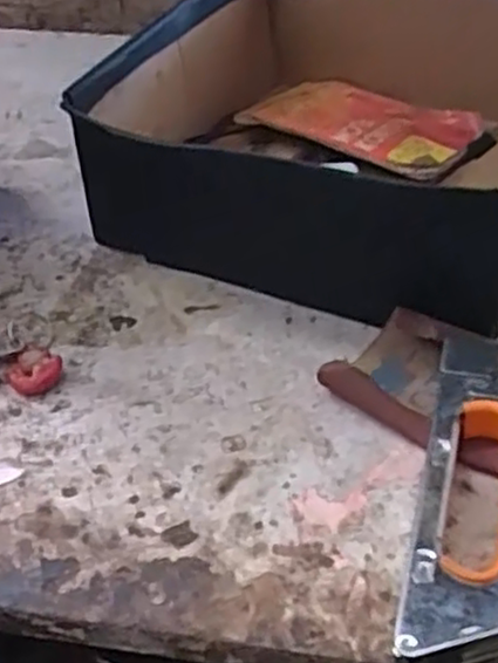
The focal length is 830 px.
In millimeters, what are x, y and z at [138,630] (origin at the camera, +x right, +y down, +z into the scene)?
(-46, 125, 342)

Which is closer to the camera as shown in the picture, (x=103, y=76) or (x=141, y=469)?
(x=141, y=469)

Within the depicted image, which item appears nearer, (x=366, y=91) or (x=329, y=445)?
(x=329, y=445)

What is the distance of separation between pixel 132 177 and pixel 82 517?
0.655 ft

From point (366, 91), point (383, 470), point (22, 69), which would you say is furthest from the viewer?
point (22, 69)

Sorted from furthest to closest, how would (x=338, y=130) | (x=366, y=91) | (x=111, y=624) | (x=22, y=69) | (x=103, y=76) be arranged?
(x=22, y=69) > (x=366, y=91) > (x=338, y=130) > (x=103, y=76) > (x=111, y=624)

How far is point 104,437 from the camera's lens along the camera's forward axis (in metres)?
0.418

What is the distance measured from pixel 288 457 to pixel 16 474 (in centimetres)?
13.3

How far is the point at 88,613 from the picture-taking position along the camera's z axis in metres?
0.344

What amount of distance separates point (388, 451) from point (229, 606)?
0.115 metres

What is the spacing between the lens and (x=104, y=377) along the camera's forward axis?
44.9 centimetres

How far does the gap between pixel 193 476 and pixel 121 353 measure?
0.097 meters

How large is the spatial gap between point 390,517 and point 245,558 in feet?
0.230

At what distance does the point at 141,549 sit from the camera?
1.208 ft

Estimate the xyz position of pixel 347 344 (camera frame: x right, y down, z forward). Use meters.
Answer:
(0.055, 0.008, 0.465)

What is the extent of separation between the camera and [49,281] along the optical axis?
0.512 metres

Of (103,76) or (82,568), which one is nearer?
(82,568)

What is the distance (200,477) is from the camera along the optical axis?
0.398m

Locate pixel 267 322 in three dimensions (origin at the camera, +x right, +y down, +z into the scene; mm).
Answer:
(11, -5, 481)

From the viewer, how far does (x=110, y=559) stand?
1.195 ft

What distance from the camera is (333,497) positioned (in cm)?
38.9

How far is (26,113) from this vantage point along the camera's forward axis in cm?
67.7

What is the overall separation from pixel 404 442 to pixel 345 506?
52mm
